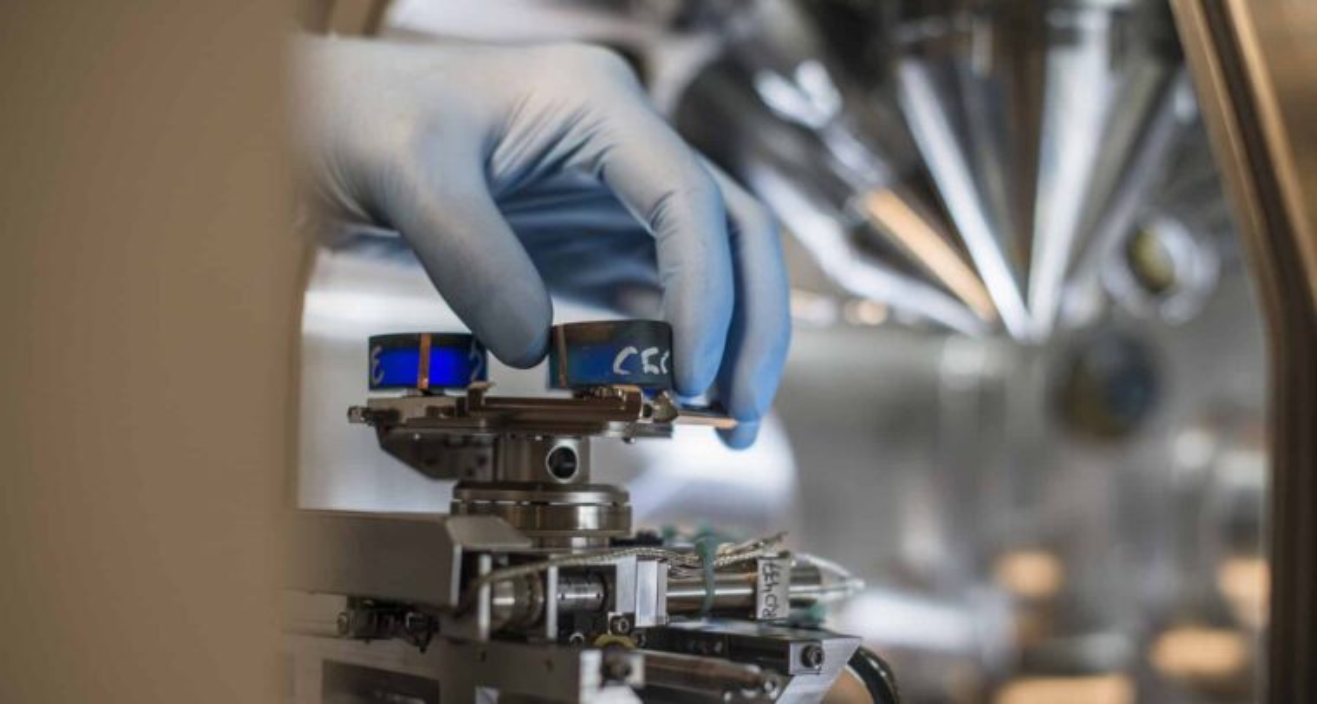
Does the blue latex glove located at (548, 202) lie farther from the camera than the silver metal tube located at (739, 590)? yes
Report the depth value at the blue coated component located at (612, 354). (in inches) No need to be exact. Tell me briefly. Measured from the camera, the blue coated component located at (612, 354) is 24 inches away.
Does the camera see pixel (264, 247) from a shorter distance than pixel (952, 18)? yes
What's the distance from my viewpoint to pixel (536, 578), in inches? No need to be exact. Tell me briefly. The distance between the lens and pixel (536, 578) is 23 inches.
